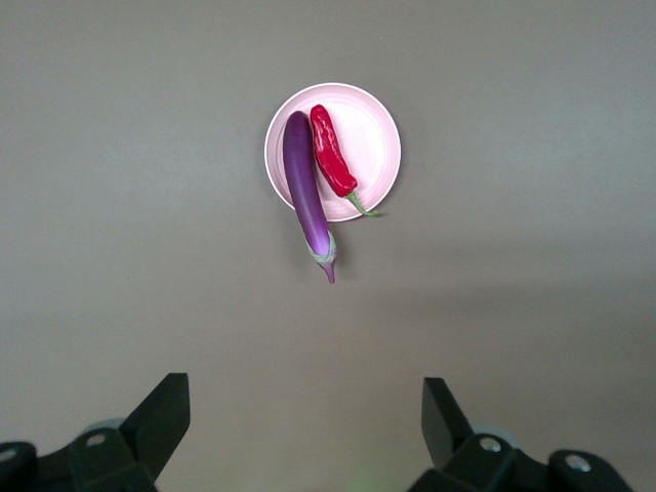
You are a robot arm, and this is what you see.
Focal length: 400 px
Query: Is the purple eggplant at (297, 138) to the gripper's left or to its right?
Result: Left!
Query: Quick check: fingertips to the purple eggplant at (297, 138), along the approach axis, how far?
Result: Looks like 40.3 centimetres.
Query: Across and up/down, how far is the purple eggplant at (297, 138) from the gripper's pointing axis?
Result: Move 3.7 centimetres to the left and 18.2 centimetres up.
